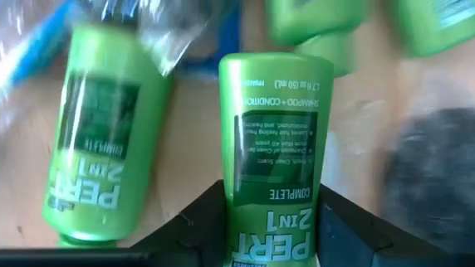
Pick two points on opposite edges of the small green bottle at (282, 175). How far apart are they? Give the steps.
True size ≈ 2.9 cm
Opposite edges: (223, 175), (320, 175)
Size in the image = 320 − 223 = 97 px
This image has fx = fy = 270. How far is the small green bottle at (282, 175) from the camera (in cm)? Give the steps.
Distance from the camera = focal length × true size / size in the image = 270 × 2.9 / 97 = 8.1 cm
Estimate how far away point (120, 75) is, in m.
0.09
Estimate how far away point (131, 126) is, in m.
0.09
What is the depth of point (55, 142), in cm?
9.1
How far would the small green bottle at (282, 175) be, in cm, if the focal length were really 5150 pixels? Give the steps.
Distance from the camera = focal length × true size / size in the image = 5150 × 2.9 / 97 = 154.0 cm
